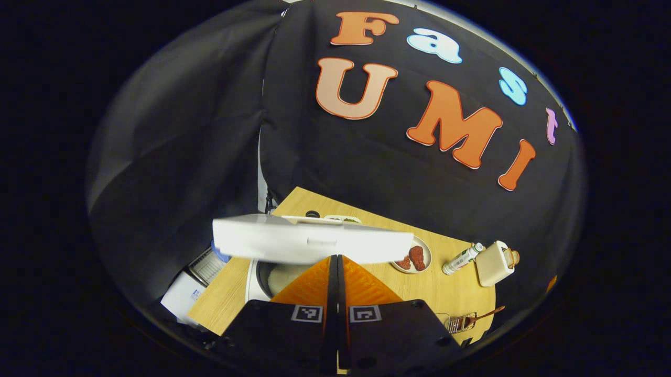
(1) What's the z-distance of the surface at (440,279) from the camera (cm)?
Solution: 46.3 centimetres
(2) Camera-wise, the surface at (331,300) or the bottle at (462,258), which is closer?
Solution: The surface at (331,300)
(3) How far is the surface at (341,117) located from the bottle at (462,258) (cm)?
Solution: 79.0 centimetres
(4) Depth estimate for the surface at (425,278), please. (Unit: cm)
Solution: 46.0 centimetres
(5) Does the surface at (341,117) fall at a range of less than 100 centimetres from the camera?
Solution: Yes
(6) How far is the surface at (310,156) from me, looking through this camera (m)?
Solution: 0.813 metres
